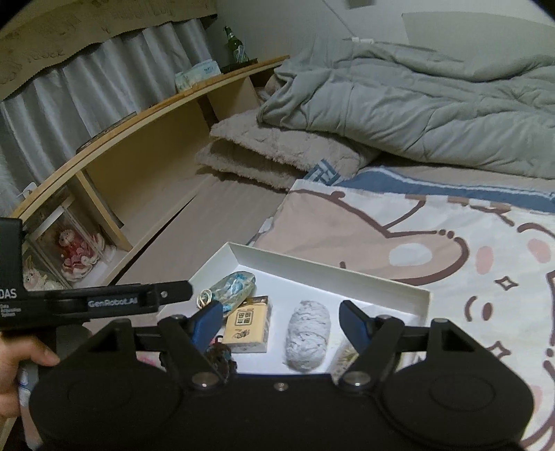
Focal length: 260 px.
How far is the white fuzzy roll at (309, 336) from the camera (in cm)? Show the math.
Physical span ≈ 4.6 cm
Endpoints: (287, 332), (328, 340)
Span in the image = √((328 - 287)² + (340 - 332)²) = 42 px
Distance from the camera = focal length · physical span / span in the image = 260 · 4.6 / 42 = 28.5 cm
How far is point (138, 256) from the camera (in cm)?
61.8
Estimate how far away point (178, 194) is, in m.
0.750
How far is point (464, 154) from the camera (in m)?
0.447
